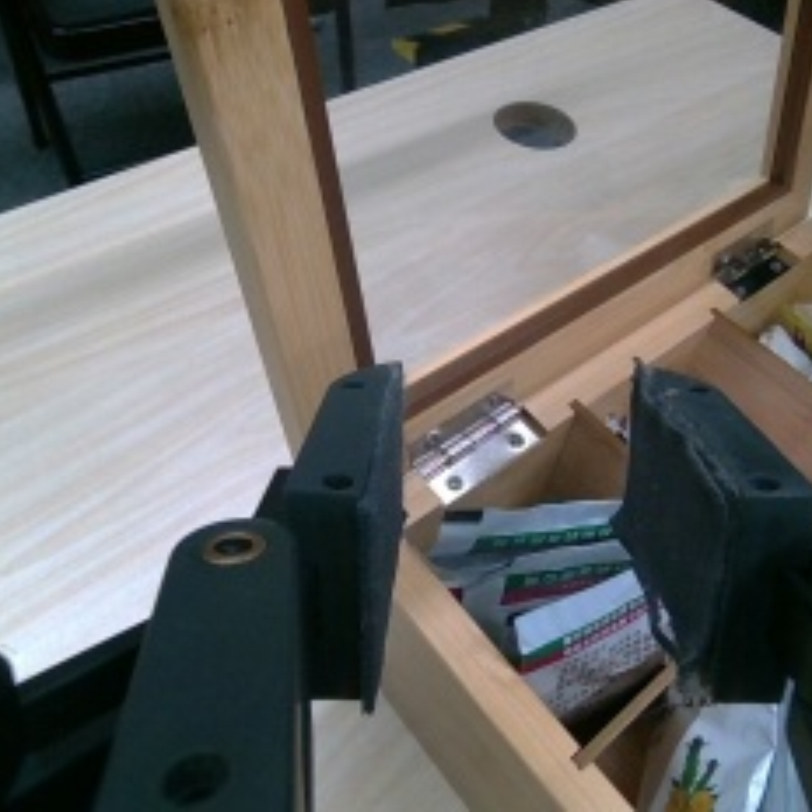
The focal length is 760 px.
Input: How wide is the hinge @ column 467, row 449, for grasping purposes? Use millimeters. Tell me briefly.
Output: 18 mm or so.
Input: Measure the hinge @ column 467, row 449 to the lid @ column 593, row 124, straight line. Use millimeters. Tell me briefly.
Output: My estimate is 140 mm.
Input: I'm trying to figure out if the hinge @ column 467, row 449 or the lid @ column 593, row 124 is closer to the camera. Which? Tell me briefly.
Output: The hinge is the nearer one.
